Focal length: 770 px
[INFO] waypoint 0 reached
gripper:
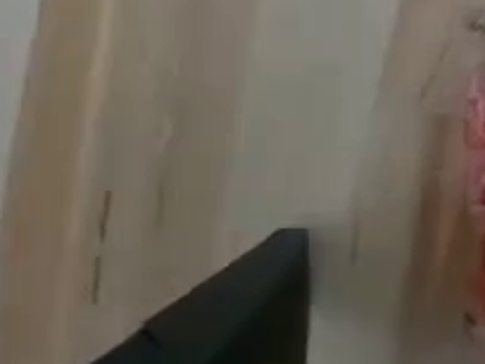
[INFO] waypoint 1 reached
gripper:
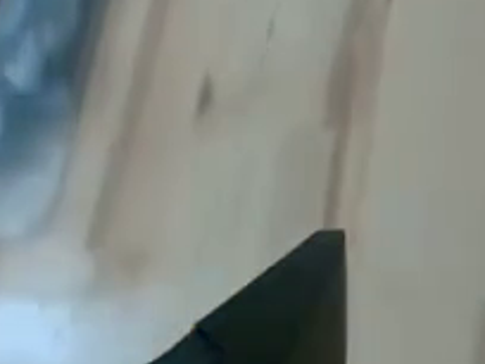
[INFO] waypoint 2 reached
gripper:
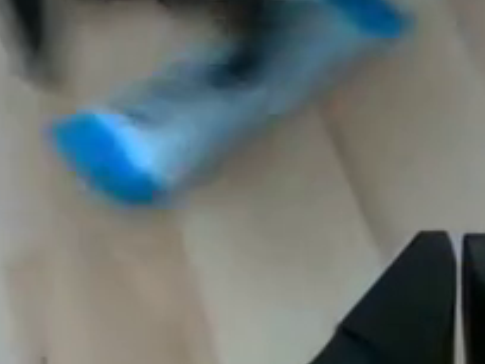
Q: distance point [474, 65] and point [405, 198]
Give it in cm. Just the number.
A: 4.6
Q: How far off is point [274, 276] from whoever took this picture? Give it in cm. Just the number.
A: 19.1
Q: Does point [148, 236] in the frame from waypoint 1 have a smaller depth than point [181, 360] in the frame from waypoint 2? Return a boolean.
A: False
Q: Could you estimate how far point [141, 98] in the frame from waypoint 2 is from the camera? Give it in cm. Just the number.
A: 21.2
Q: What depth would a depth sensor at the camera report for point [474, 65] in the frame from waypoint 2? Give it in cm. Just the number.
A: 20.8
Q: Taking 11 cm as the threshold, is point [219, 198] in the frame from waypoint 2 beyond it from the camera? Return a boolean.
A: True
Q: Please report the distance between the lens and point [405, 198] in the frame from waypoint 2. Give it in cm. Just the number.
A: 19.4
